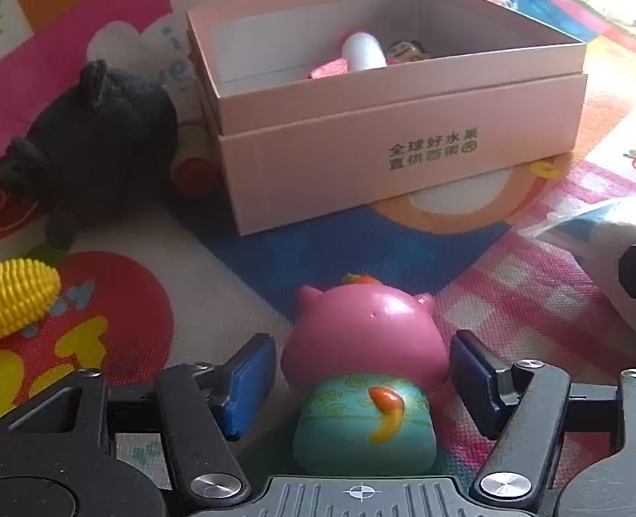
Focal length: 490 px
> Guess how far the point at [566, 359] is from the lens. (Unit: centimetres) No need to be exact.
16 cm.
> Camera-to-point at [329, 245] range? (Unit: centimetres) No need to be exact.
21 cm.
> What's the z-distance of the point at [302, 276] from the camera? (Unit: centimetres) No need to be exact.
20 cm.
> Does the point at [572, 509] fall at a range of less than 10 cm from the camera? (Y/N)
Y.
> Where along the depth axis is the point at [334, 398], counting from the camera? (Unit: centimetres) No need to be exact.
12 cm.
